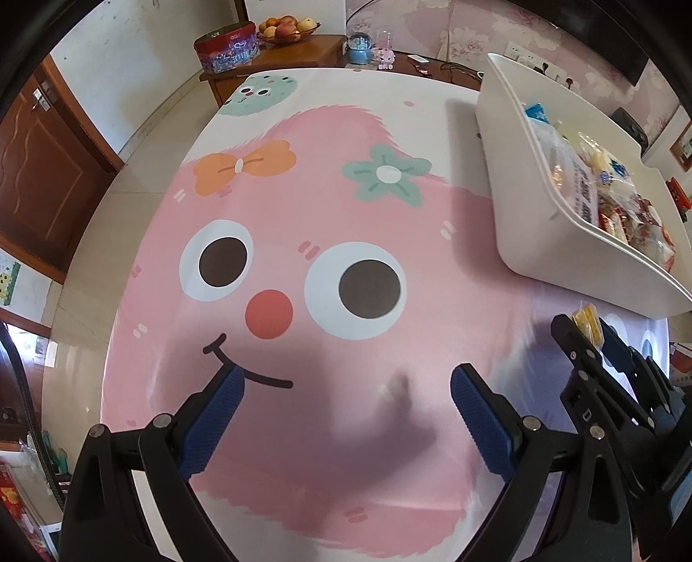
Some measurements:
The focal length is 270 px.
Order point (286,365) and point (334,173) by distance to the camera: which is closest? Point (286,365) is in front.
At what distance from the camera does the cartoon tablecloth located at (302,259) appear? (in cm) It's about 18.4 cm away.
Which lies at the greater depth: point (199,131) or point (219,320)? Point (199,131) is farther.
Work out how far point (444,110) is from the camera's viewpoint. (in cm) Maybe 24.1 cm.
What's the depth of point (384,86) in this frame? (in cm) Close to 25.7 cm.
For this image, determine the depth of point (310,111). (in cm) 24.0 cm, roughly.
